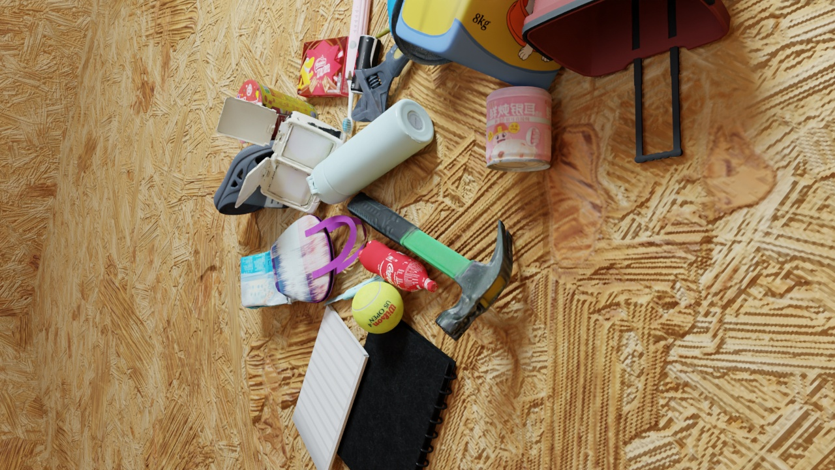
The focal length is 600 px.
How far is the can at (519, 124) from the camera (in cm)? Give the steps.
Edge pixels: (519, 86), (520, 172)
Physical size across the view ~ 8.8 cm
Apparent size = sqrt((520 - 519)**2 + (172 - 86)**2) = 86 px
Distance = focal length * physical size / apparent size = 600 * 8.8 / 86 = 61.4 cm
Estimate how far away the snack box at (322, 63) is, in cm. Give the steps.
Edge pixels: (323, 39), (323, 96)
Physical size across the view ~ 9.1 cm
Apparent size = 96 - 39 = 57 px
Distance = focal length * physical size / apparent size = 600 * 9.1 / 57 = 95.8 cm
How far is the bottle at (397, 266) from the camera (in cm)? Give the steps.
Edge pixels: (360, 251), (436, 290)
Physical size across the view ~ 10.9 cm
Apparent size = sqrt((436 - 360)**2 + (290 - 251)**2) = 85 px
Distance = focal length * physical size / apparent size = 600 * 10.9 / 85 = 76.9 cm
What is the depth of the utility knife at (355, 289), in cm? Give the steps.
Edge pixels: (327, 305), (380, 276)
Physical size across the view ~ 8.6 cm
Apparent size = sqrt((380 - 327)**2 + (305 - 276)**2) = 60 px
Distance = focal length * physical size / apparent size = 600 * 8.6 / 60 = 86.0 cm
